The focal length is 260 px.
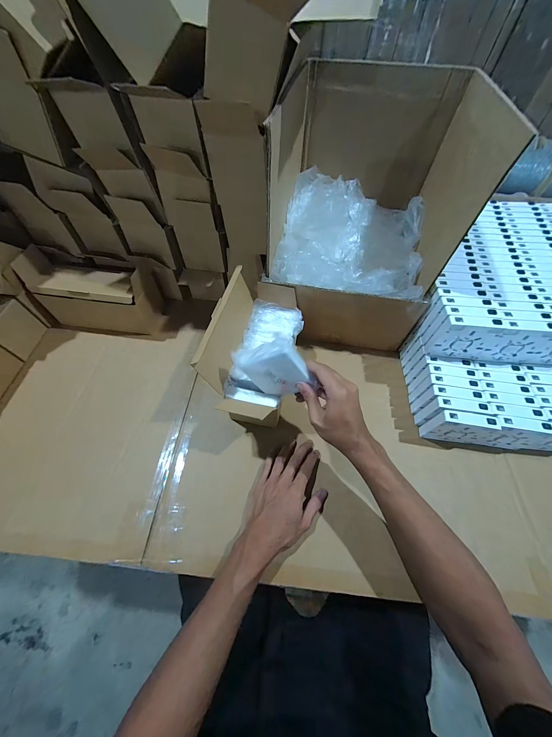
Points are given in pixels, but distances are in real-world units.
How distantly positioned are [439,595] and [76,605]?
115.5 cm

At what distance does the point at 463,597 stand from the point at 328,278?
1.512 ft

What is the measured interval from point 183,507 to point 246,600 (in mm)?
156

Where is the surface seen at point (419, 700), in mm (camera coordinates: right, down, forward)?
(205, 474, 375)

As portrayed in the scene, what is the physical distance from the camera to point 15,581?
2.972 feet

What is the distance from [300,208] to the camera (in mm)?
543

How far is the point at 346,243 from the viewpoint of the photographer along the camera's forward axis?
1.729 ft

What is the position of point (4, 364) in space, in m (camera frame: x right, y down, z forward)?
(-0.517, -0.008, 0.499)

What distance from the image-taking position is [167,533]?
0.398 metres

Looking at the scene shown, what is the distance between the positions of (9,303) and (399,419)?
2.565 feet

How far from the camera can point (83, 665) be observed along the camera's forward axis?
0.814 meters

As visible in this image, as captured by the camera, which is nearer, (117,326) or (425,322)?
(425,322)

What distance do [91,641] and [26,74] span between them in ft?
4.503

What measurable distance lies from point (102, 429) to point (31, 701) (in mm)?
996

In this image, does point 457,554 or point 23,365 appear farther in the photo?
point 23,365

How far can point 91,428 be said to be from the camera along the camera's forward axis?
48.6 cm

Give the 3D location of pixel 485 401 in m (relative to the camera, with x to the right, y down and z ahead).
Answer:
(0.349, 0.055, 0.437)

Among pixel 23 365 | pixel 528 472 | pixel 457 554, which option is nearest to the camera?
pixel 457 554

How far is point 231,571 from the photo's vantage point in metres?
0.347

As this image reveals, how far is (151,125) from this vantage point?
1.265 feet

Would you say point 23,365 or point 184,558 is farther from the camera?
point 23,365

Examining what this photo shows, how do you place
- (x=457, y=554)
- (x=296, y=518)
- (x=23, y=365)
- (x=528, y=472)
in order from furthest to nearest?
(x=23, y=365) > (x=528, y=472) > (x=296, y=518) > (x=457, y=554)

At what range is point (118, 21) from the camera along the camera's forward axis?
0.974 feet
